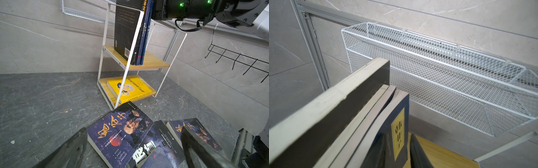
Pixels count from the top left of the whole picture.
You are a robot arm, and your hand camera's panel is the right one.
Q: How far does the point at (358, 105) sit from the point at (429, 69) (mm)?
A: 285 mm
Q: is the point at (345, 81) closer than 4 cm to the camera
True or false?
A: false
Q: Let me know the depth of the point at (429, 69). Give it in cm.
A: 32.8 cm
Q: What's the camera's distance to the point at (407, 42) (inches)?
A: 11.2 in
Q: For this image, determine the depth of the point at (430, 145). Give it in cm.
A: 26.2 cm
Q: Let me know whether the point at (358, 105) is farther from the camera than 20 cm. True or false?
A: false
